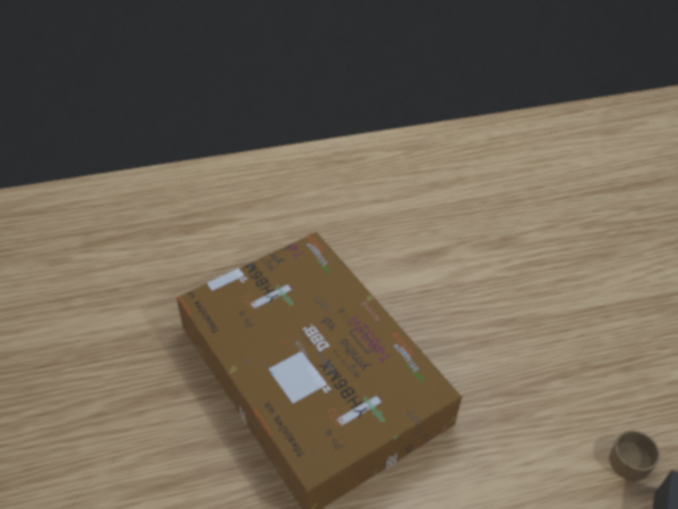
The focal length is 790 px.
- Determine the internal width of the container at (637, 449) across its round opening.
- 29 mm
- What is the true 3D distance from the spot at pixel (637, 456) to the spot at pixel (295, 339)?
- 267 mm
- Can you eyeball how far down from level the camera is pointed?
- 48°
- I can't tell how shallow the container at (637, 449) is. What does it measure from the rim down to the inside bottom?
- 14 mm
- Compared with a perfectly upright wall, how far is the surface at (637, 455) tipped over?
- 89°
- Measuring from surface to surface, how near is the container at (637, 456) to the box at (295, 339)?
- 114 mm
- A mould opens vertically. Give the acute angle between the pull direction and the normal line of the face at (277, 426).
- 0°
